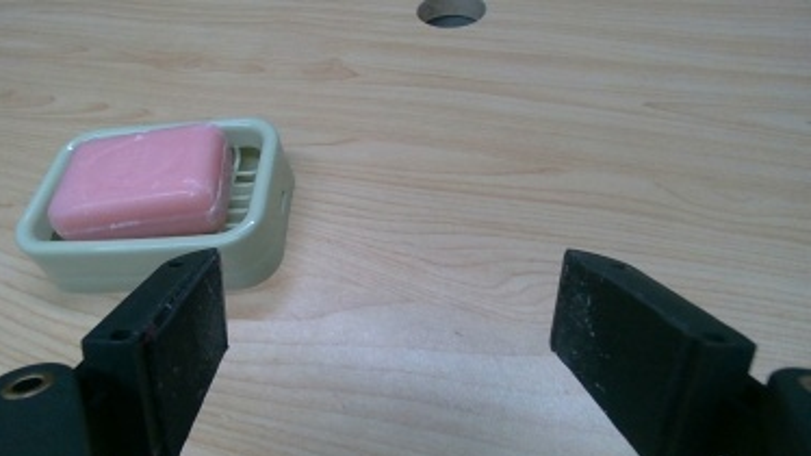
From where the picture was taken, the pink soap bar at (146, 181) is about 0.208 metres away.
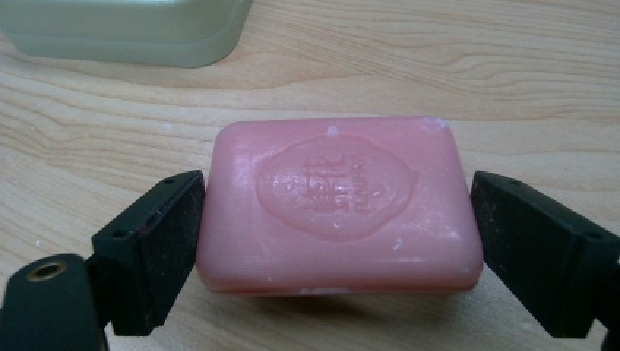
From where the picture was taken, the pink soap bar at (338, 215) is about 0.077 metres away.
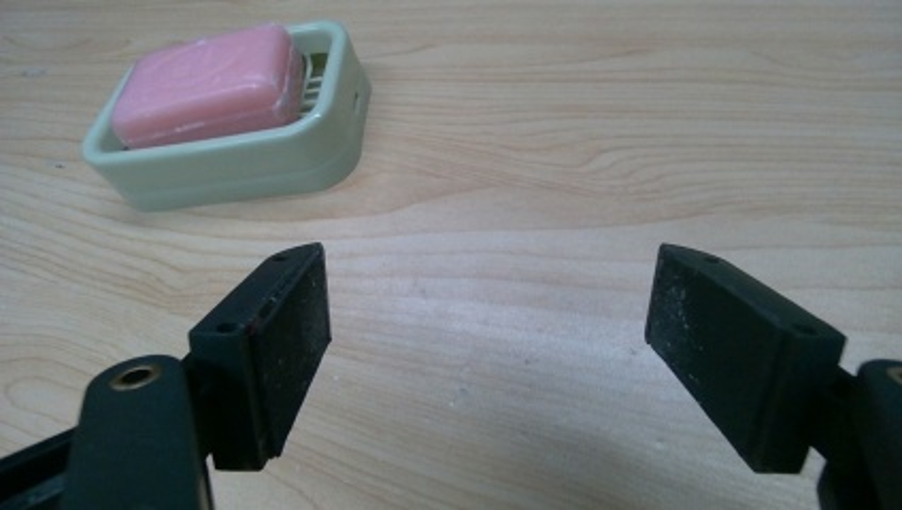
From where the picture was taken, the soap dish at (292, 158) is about 0.194 metres away.
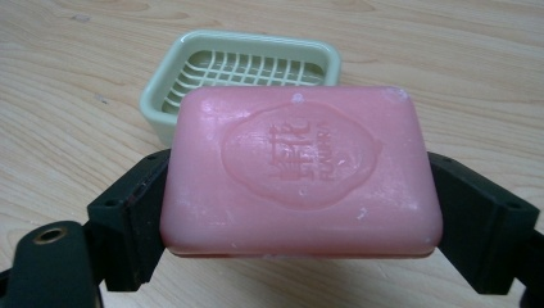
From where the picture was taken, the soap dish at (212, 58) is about 0.210 metres away.
